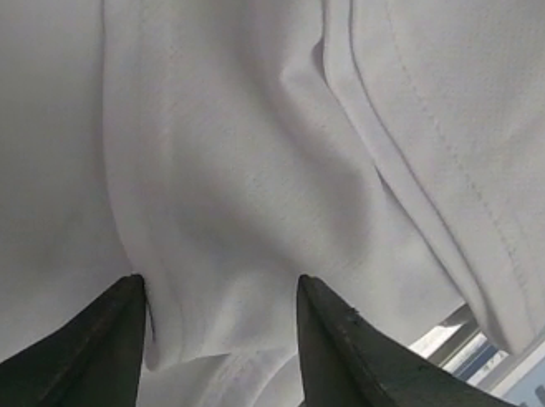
Q1. Which one is farther, camera-wise: point (464, 32) or point (32, 80)?
A1. point (464, 32)

Q2. How far is point (139, 78) located from the white t-shirt at (239, 57)?
A2. 2.4 cm

Q3. Find the distance between point (350, 86) and the camera.
A3. 16.1 cm

